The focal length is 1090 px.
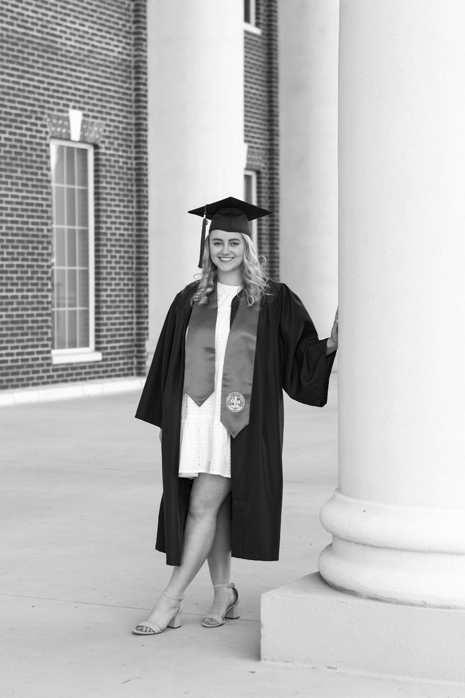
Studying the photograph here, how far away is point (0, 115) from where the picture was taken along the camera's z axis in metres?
12.0

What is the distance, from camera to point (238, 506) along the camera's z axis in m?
4.29

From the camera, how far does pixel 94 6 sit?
44.4 feet

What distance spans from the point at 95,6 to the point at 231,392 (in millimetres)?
10407

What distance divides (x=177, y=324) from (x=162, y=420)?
400mm

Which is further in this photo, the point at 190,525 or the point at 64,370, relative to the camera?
the point at 64,370

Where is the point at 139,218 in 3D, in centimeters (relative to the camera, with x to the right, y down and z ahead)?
(-121, -170, 1427)

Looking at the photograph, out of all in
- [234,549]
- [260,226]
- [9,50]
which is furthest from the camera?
[260,226]

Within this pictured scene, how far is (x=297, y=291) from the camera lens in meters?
16.9

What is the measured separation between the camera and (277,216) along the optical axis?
17766 mm

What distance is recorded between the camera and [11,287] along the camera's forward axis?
12.2m

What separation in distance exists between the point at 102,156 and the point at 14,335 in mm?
2741

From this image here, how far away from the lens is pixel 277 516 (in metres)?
4.29

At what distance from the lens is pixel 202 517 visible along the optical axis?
435 centimetres

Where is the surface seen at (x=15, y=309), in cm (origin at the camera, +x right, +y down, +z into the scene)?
(-243, -44, 1225)

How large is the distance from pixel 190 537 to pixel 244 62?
13.6m

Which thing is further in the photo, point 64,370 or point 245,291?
point 64,370

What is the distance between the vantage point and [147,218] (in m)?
14.4

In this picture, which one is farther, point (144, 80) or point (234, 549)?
point (144, 80)

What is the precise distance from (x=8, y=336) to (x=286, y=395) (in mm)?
3914

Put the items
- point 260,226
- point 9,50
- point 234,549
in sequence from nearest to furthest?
point 234,549 < point 9,50 < point 260,226

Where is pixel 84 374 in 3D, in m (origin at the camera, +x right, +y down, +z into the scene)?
(-1.81, 0.32, 13.38)

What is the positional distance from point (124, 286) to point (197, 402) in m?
9.92
